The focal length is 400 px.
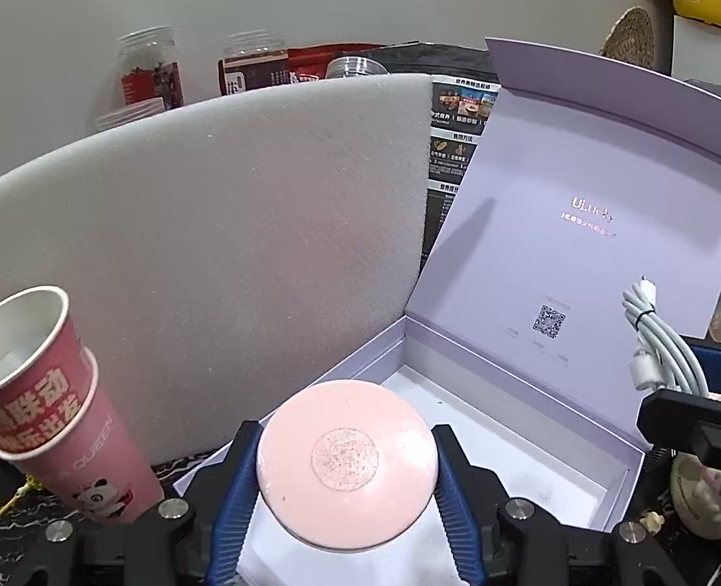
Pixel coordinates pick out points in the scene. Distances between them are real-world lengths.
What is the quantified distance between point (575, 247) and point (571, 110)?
11.9cm

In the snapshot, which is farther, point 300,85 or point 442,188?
point 442,188

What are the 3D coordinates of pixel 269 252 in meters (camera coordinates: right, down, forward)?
(-0.055, -0.025, 0.238)

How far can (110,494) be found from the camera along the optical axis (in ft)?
0.604

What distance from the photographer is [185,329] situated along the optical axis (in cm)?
23.4

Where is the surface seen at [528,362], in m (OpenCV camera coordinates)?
(0.119, 0.047, 0.261)

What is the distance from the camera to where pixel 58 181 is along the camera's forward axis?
6.19 inches

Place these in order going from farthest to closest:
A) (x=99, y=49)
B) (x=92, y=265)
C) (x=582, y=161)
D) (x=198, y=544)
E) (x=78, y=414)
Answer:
1. (x=99, y=49)
2. (x=582, y=161)
3. (x=92, y=265)
4. (x=78, y=414)
5. (x=198, y=544)

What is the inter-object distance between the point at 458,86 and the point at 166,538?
14.91 inches

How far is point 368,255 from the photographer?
0.912ft

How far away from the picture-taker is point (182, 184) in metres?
0.192

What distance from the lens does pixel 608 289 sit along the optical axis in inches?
9.30

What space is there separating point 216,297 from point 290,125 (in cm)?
11.2

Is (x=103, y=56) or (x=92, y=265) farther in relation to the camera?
(x=103, y=56)

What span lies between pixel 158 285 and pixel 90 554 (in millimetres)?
179

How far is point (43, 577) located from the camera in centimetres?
4.2

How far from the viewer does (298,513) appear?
0.287ft

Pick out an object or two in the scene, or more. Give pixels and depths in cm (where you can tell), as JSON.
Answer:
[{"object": "open lilac box", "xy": [474, 357], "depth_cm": 28.6}, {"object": "round pink disc", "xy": [348, 474], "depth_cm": 9.4}, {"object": "cable", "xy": [663, 344]}, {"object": "raised lid", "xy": [572, 201], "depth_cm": 26.0}, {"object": "white foam slab", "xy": [188, 253], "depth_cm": 21.3}]
